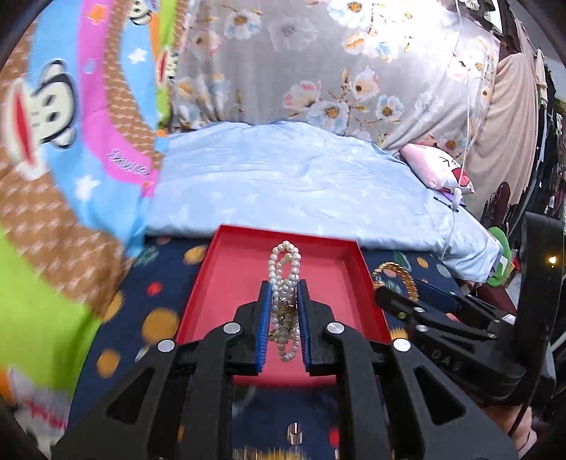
Operator: Tell me how far into the scene the surface at column 236, row 120 sits, measured from the camera. I need it in mm.
Robot: 986 mm
Operator: From where this photo was taken, how far away is the surface at column 250, row 282? I need it in mm.
Robot: 323 mm
Operator: Give me the depth of the surface at column 316, row 223. I need it in mm.
Robot: 422 mm
Operator: Estimate the distance between the camera and the surface at column 388, row 237. I need it in mm.
Robot: 431 mm
Operator: Measure the surface at column 356, row 265 to the surface at column 316, row 223, straight line. I need it in mm.
Robot: 117 mm
Operator: between the surface at column 182, row 353 and the surface at column 356, row 265 which is further from camera
Robot: the surface at column 356, row 265
Operator: More than 550 mm between the camera and the surface at column 112, row 306?
Robot: no
